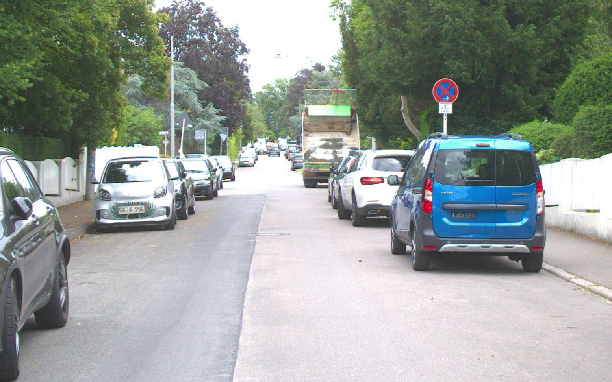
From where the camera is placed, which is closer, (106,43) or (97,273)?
(97,273)

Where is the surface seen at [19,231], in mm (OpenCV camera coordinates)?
(-2108, 295, 9931)

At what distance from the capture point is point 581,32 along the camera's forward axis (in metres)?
44.2

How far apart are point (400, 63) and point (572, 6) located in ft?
19.3

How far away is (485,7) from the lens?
132 feet

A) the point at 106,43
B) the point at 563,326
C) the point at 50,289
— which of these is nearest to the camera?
the point at 50,289

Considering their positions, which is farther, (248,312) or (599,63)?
(599,63)

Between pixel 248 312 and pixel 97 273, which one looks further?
pixel 97 273

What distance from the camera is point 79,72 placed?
1583 inches

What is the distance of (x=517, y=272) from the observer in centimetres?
1804

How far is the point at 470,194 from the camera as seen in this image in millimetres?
17261

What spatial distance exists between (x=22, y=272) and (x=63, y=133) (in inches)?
1305

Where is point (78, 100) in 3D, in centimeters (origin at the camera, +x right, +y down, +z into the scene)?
(-576, -226, 3413)

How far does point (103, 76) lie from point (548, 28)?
50.2 ft

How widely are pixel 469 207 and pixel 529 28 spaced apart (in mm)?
25167

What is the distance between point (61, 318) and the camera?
1197cm

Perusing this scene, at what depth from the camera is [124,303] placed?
46.6 feet

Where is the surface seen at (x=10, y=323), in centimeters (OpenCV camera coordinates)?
(-198, 88, 902)

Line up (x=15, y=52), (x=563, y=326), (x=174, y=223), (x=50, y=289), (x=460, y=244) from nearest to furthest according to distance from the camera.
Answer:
1. (x=50, y=289)
2. (x=563, y=326)
3. (x=460, y=244)
4. (x=15, y=52)
5. (x=174, y=223)

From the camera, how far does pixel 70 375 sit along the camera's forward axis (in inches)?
378

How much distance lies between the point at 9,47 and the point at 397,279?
1096 cm

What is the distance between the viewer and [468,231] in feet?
56.7

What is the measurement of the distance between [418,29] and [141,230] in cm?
1776
